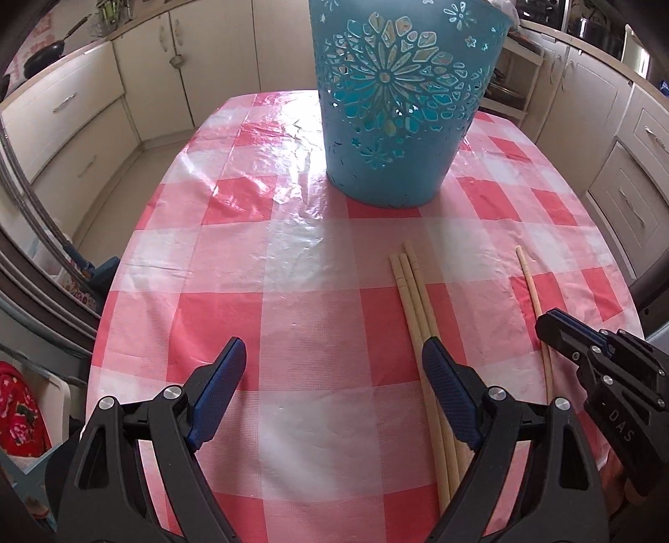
The spot at [491, 375]: less than 30 centimetres from camera?
=> yes
Depth check: is the spot at [338, 97] in front of the spot at [149, 197] from the camera's point of view?
=> yes
Pick the farther one: the spot at [514, 134] or the spot at [506, 367]. Answer in a sentence.
=> I'd go with the spot at [514, 134].
Guess how far the spot at [497, 298] is from the lens. Answer in a sentence.
=> Its depth is about 14.5 centimetres.
How far does the spot at [136, 303] lie from the point of view of this shot? Answer in a sentence.
=> I'd estimate 13.3 centimetres.
